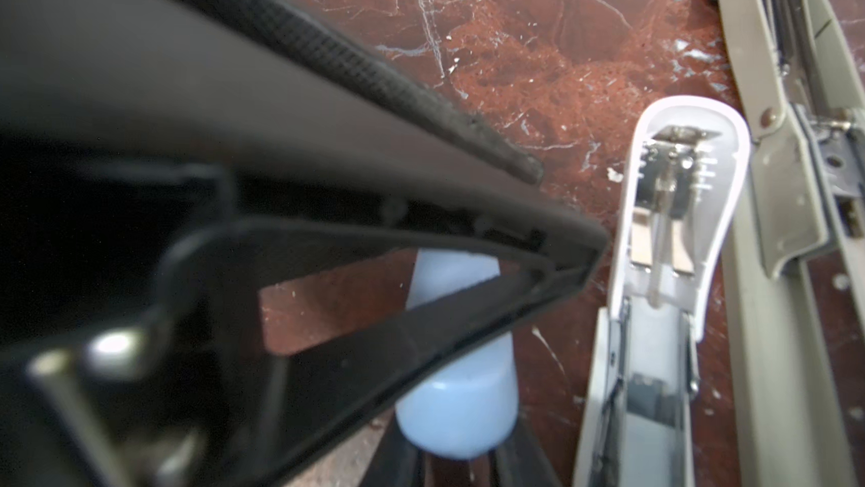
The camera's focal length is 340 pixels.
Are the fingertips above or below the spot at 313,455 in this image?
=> above
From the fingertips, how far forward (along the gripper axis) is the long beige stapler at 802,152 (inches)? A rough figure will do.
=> 1
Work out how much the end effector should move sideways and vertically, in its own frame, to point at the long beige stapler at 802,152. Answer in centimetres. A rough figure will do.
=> right by 10, up by 5
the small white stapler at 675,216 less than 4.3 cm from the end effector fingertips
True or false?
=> false
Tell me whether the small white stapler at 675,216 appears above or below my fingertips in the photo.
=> above
